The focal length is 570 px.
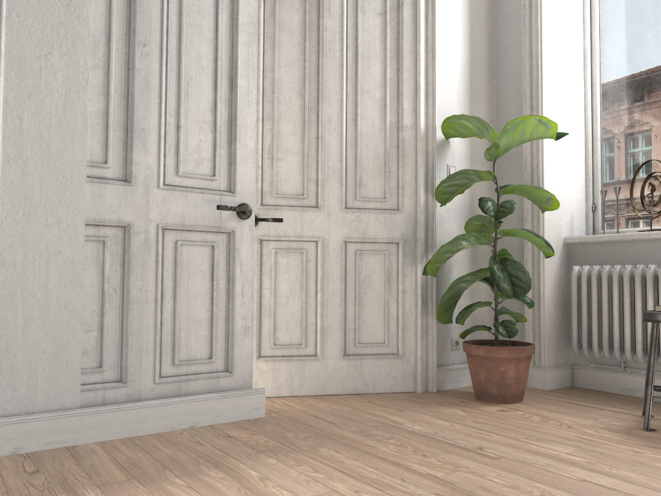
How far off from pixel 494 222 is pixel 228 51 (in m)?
1.74

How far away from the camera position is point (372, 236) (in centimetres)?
336

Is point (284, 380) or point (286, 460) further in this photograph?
point (284, 380)

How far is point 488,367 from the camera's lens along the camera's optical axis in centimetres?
307

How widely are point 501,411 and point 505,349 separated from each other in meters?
0.32

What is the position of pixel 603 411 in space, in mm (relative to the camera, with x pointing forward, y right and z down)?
(2920, 1391, 806)

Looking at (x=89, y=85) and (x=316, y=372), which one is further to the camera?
(x=316, y=372)

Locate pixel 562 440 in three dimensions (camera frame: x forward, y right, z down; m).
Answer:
(2.37, 0.96, 0.78)

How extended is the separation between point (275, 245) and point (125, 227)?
3.22 ft

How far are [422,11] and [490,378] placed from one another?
86.7 inches

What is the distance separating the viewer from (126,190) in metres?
2.45

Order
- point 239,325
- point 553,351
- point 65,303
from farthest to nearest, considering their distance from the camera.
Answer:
point 553,351 > point 239,325 > point 65,303

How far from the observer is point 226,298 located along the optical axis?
272 cm

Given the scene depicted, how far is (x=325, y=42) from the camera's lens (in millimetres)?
3350

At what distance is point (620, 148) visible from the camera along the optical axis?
3.67 meters

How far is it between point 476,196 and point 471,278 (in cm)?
69

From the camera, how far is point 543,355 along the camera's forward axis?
11.5ft

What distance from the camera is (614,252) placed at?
136 inches

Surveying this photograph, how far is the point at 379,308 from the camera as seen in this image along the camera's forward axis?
3370mm

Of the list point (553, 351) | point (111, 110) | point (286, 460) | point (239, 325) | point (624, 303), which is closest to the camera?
point (286, 460)

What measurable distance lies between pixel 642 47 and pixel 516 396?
232 cm

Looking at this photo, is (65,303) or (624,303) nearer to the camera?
(65,303)

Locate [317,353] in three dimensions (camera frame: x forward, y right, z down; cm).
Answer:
(327, -7, 57)
